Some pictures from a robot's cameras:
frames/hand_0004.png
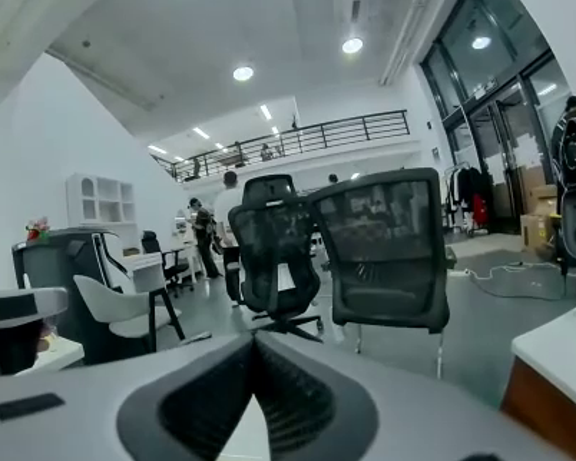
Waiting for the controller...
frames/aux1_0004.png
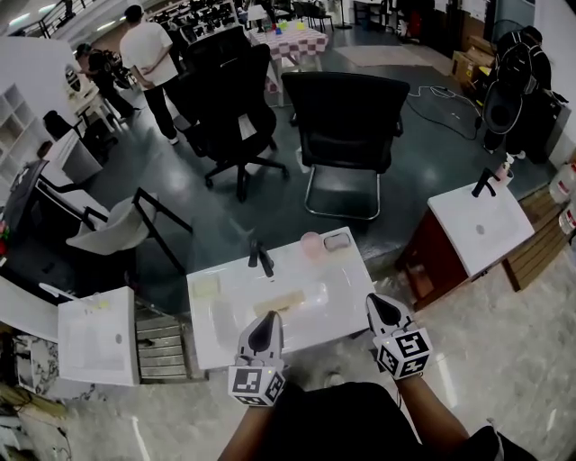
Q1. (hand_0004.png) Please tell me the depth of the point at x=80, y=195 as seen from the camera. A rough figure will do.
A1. Around 6 ft

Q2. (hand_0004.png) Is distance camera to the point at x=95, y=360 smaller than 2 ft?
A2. No

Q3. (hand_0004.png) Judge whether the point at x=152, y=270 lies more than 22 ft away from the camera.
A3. No

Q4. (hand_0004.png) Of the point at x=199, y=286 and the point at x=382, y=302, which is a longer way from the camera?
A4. The point at x=199, y=286

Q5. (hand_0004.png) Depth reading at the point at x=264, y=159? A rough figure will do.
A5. Around 22 ft

